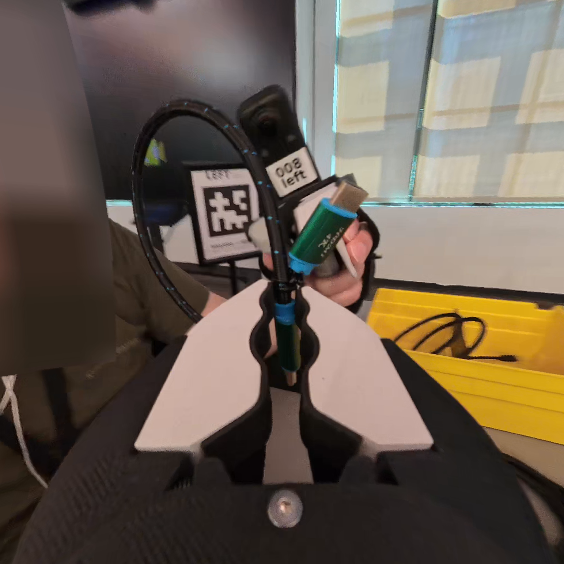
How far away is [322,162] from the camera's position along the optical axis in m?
2.77

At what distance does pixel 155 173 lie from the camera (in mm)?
1730

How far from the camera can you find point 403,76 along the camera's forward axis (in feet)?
7.90

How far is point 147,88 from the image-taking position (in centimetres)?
155.3

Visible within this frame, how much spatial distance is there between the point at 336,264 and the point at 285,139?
0.372 ft

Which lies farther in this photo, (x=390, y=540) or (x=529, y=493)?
(x=529, y=493)

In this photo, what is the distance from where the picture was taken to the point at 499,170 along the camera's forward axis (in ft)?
7.71

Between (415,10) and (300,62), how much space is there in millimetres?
887

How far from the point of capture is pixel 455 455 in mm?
58

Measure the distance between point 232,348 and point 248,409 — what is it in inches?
0.94

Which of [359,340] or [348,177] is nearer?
[359,340]

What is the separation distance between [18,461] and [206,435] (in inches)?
13.73

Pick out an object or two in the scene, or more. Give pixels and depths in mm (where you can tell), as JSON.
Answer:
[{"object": "HDMI cable", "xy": [321, 236]}, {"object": "yellow bin", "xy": [508, 404], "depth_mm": 333}]

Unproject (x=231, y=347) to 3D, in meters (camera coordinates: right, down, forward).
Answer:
(-0.015, 0.021, 0.090)

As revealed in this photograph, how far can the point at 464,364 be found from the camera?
33.2cm

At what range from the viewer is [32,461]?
0.942ft

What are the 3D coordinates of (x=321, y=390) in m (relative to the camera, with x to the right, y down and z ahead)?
(0.011, 0.029, 0.075)
